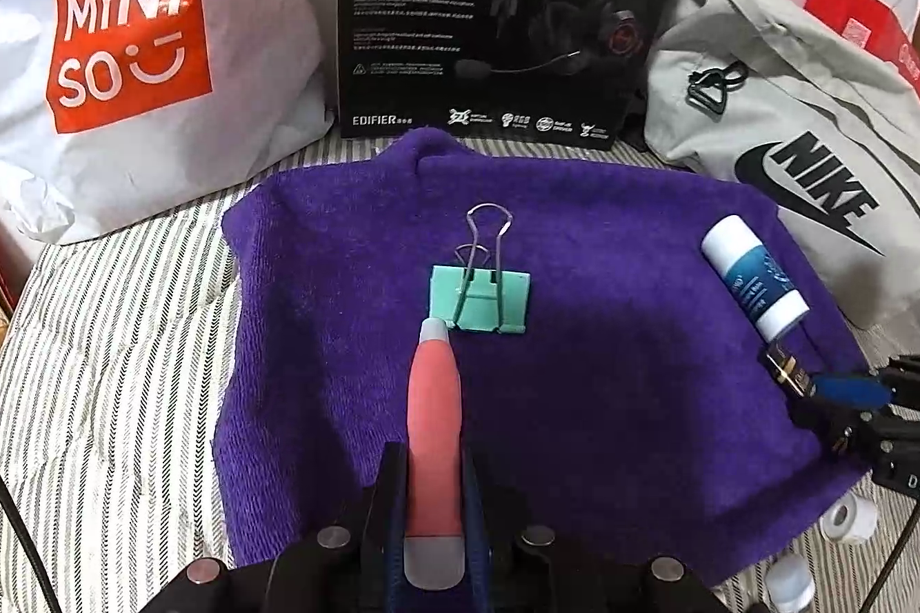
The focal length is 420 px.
**Question:** How much distance separates the camera from the purple cloth at [639, 423]?
**Answer:** 6.6 in

**Question:** The binder clip at [474, 299] and the pink pen at [432, 532]: which one is nearer to the camera?
**Answer:** the pink pen

**Question:** I'd like to know the width of the pink pen at [432, 532].
**Answer:** 0.6 in

**Question:** Could you tell me how far apart the binder clip at [474, 299] and the pink pen at [432, 532] really are?
**Answer:** 4.1 in

